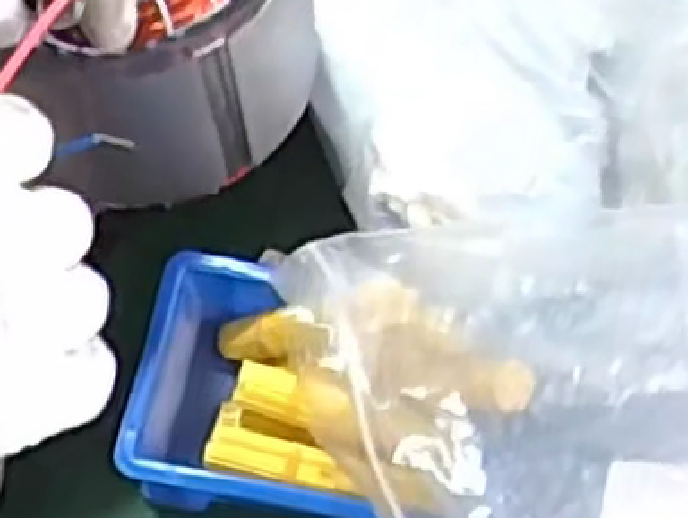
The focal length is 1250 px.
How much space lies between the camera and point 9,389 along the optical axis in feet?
1.104

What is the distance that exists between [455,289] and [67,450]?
0.187 m

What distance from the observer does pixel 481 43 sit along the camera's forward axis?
0.598 m

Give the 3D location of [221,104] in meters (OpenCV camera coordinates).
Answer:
(-0.050, -0.062, 0.506)

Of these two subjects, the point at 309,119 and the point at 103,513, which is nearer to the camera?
the point at 103,513

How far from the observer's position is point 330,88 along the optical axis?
0.587 metres

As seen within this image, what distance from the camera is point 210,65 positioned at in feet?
1.588

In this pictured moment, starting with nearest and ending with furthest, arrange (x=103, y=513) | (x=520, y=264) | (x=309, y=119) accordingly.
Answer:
(x=520, y=264) → (x=103, y=513) → (x=309, y=119)

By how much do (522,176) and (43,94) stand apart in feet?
0.703

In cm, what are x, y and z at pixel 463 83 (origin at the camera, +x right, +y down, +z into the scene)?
(5.6, -8.3, 58.9)

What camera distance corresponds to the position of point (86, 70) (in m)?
0.474

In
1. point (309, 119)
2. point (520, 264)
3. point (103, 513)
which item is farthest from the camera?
point (309, 119)

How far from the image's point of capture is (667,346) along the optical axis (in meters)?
0.475

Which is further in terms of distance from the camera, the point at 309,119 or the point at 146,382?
the point at 309,119

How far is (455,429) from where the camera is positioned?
38.6 cm

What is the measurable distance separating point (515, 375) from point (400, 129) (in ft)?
0.504

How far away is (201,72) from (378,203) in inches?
4.68

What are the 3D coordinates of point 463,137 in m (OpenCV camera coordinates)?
(0.055, -0.056, 0.575)

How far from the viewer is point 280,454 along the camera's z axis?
0.496 metres

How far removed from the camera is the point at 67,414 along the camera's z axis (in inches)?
14.31

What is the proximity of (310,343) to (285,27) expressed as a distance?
16.4 centimetres

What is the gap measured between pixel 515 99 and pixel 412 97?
4.8cm
